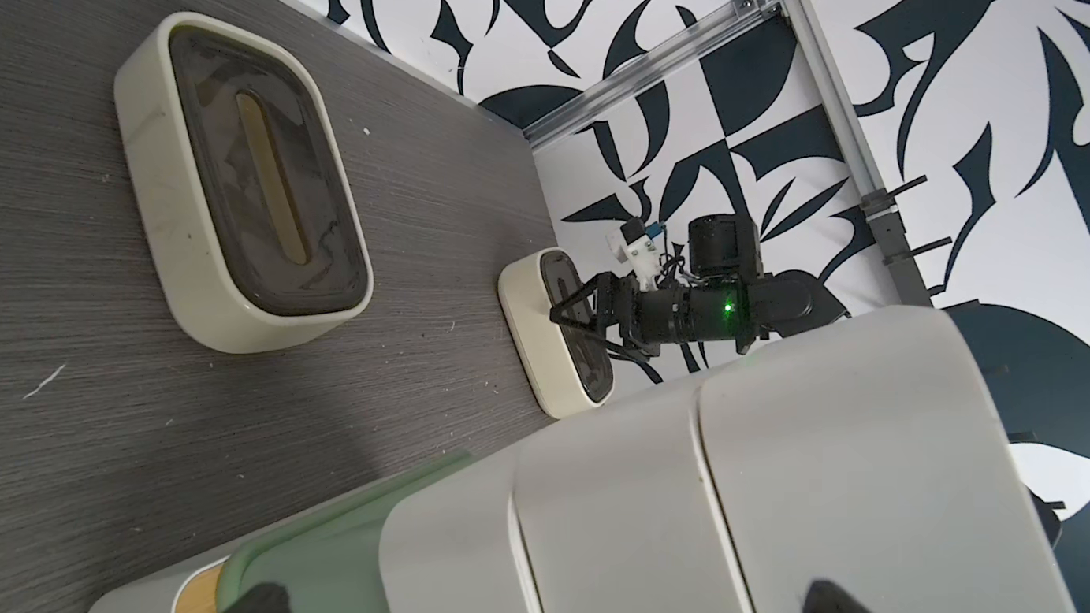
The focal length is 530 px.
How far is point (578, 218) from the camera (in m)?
0.962
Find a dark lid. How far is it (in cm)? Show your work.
Position in the image: (269, 174)
Endpoints: (230, 39), (311, 314)
Apparent size = √((311 − 230)² + (314 − 39)²) = 287 px
True size ≈ 18.3 cm
Distance from the camera = focal length × true size / apparent size = 530 × 18.3 / 287 = 33.8 cm
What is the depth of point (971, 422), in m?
0.108
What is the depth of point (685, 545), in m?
0.134
